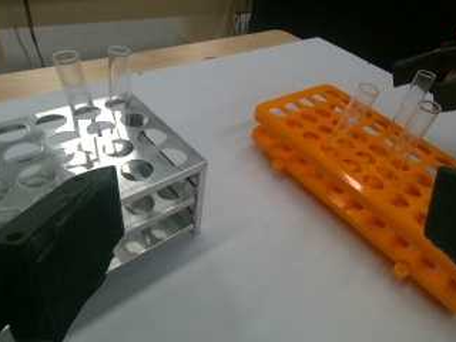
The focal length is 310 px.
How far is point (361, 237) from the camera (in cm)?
26.7
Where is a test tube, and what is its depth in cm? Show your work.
Position in the image: (67, 60)
Endpoints: (64, 51), (82, 113)
Apparent size = sqrt((82 - 64)^2 + (113 - 51)^2) = 65 px
Real size: about 4.0 cm
Depth = focal length * real size / apparent size = 310 * 4.0 / 65 = 19.1 cm
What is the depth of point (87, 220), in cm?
7.1
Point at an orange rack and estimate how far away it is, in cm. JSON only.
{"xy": [382, 203], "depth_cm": 23.0}
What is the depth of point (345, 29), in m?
1.247
